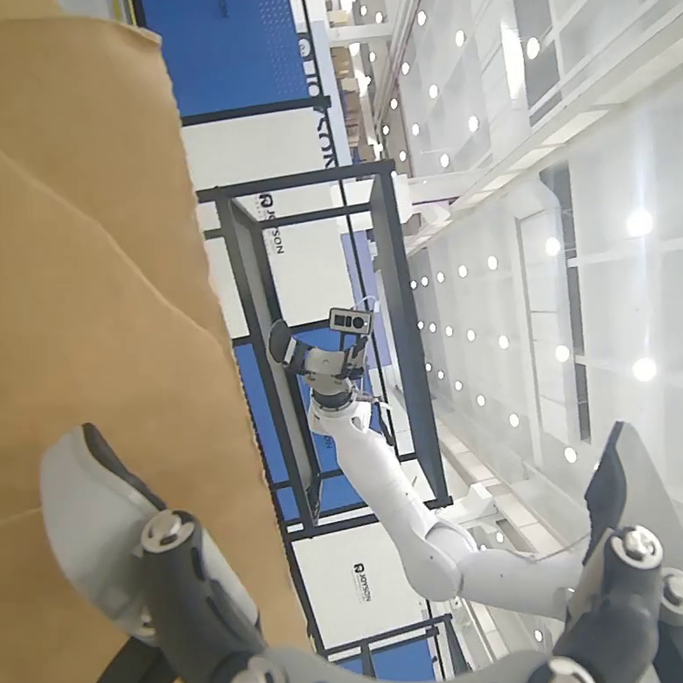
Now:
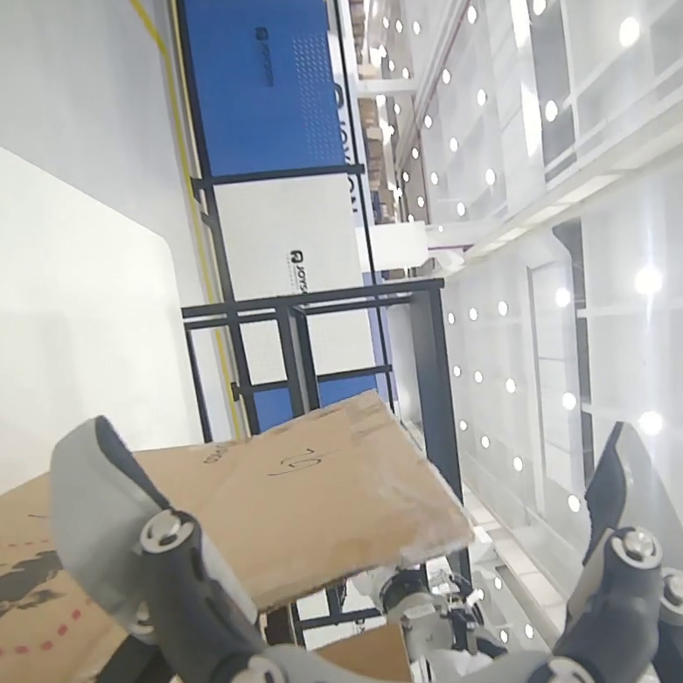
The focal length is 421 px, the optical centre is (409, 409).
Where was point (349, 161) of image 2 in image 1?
[316, 97]
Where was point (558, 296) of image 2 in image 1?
[548, 245]
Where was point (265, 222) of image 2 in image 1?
[235, 171]
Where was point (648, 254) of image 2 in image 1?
[638, 195]
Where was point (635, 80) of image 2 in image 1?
[618, 9]
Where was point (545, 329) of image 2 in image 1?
[535, 281]
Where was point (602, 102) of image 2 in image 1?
[586, 35]
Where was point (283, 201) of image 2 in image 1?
[253, 147]
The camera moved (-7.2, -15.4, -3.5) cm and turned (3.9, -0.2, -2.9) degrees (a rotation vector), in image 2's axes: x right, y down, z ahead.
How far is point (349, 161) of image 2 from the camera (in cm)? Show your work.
In image 1: (316, 97)
Lens distortion: too large to triangulate
Depth by eye ≈ 284.7 cm
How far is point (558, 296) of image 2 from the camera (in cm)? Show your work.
In image 1: (548, 245)
Lens distortion: small
Corrected for the turn = (548, 245) rotated by (-3.9, 0.2, 2.9) degrees = (554, 284)
Disparity in y = 284 - 296 = -12 px
Pixels from centre = 284 - 409 = -125 px
Depth = (focal length · move down - pixels from centre · move ahead) / disparity = (421 · (-15.4) - (-125) · (-3.5)) / (-12) = (-6483.4 - 437.5) / (-12) = -6920.9 / (-12) = 576.7 cm
